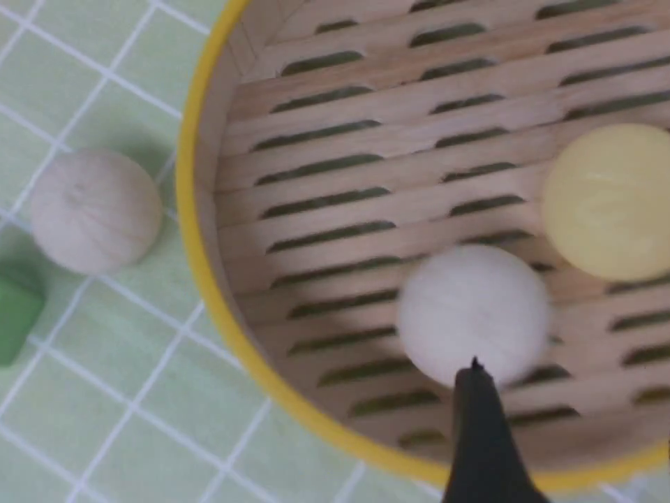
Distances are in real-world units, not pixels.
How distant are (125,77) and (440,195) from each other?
6.45 inches

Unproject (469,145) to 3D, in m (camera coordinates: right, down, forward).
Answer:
(0.054, -0.042, 0.253)

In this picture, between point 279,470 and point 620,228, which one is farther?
point 279,470

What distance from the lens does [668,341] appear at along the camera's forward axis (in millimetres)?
237

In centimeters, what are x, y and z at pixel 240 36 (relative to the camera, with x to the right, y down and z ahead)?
(-3.5, -7.9, 23.5)

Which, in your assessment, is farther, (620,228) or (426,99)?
(426,99)

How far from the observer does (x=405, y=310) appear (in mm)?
224

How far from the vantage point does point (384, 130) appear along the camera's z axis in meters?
0.257

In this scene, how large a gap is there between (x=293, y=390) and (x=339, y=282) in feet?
0.175

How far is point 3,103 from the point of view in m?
0.311

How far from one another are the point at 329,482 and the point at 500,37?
0.653 feet

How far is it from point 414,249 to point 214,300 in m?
0.081

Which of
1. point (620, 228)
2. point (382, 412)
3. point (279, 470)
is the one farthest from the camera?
point (279, 470)

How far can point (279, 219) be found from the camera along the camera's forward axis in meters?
0.253

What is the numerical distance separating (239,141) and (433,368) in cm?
11.8

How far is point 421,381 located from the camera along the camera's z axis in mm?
244

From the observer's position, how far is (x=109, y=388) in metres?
0.287

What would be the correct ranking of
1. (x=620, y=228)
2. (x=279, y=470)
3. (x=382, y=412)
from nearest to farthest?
1. (x=620, y=228)
2. (x=382, y=412)
3. (x=279, y=470)

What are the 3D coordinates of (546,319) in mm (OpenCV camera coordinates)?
(74, 24, 221)

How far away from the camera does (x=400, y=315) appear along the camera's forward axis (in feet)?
0.741

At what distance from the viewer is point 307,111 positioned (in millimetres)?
259

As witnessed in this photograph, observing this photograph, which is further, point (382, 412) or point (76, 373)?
point (76, 373)

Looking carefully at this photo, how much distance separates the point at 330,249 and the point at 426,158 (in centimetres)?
5.3
